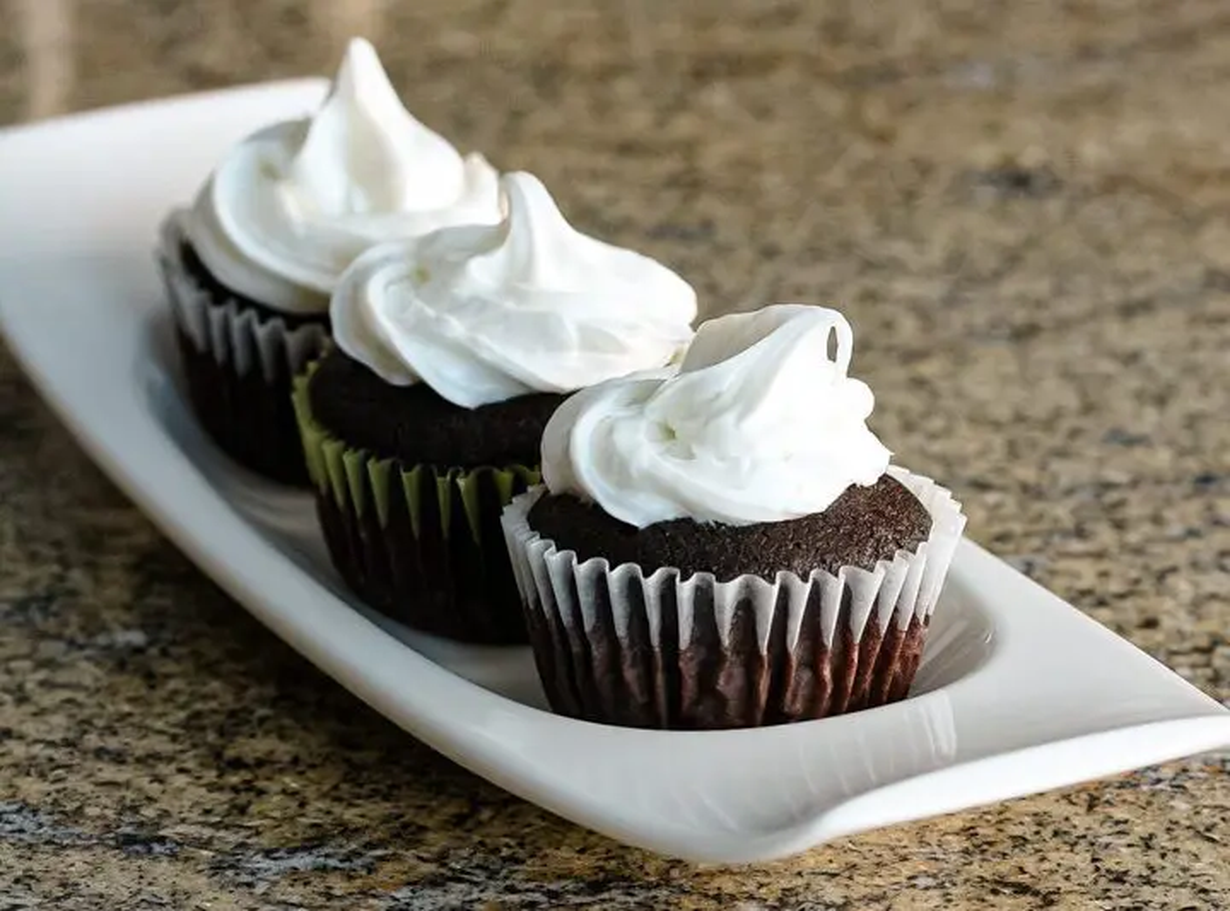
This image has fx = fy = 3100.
- How far into the scene is the white frosting swirl at (511, 306), counting from the camera? In cm, please.
= 50.7
- From the image, estimate how long the dark chocolate cake at (745, 544) really is. In cm, please.
= 5.8
- how long the chocolate cupcake at (467, 397) is? In cm, please.
= 7.0
- What's your best estimate of how long the white frosting swirl at (511, 306) is? In cm, please.
= 6.0
- Give me the depth of the cupcake liner at (728, 629). In cm, please.
= 46.5
